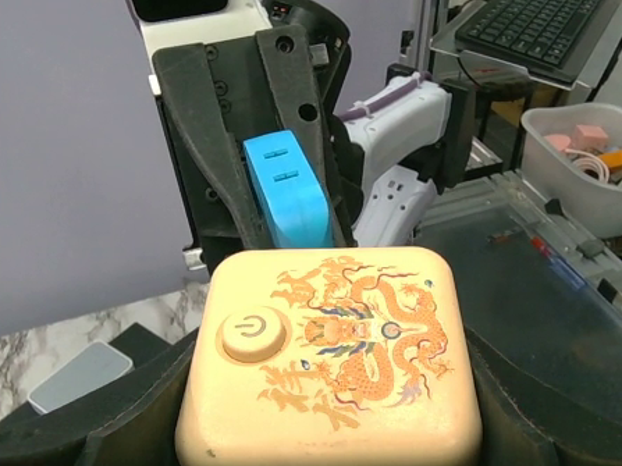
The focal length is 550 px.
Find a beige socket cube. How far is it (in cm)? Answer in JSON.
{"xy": [327, 438], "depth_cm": 9.5}
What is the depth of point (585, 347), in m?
0.773
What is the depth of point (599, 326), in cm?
80.4
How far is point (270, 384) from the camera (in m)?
0.102
